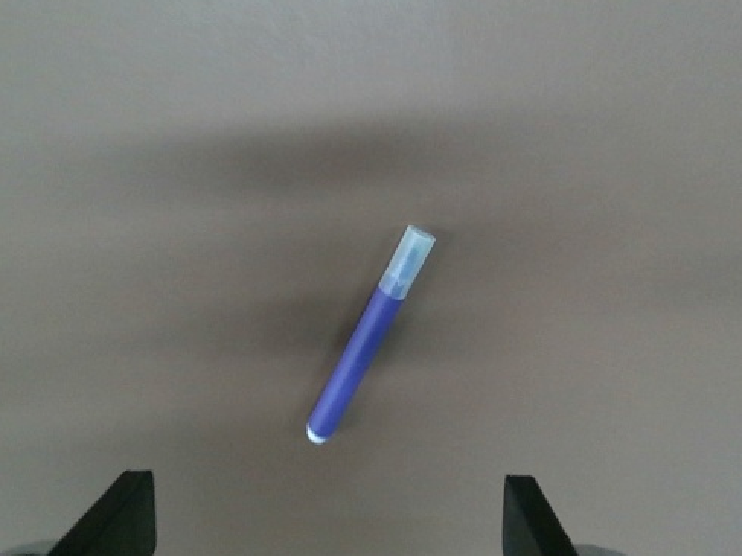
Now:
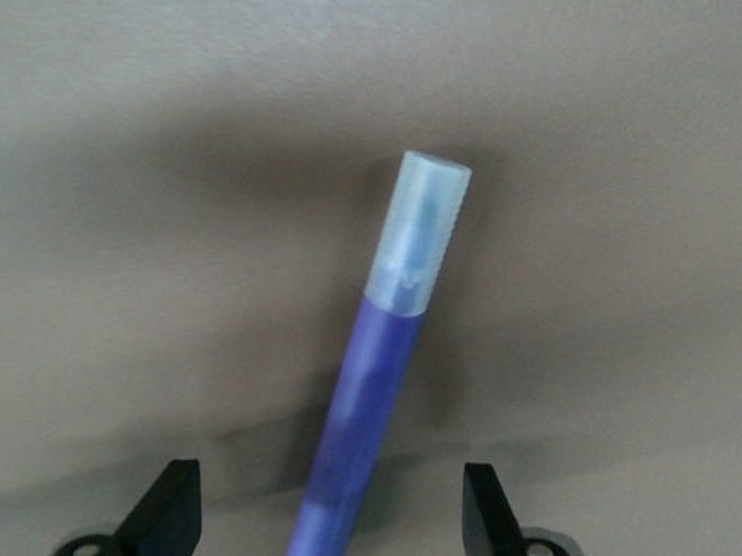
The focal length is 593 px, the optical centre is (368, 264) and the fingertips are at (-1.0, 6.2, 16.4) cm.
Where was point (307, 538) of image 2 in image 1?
[332, 393]
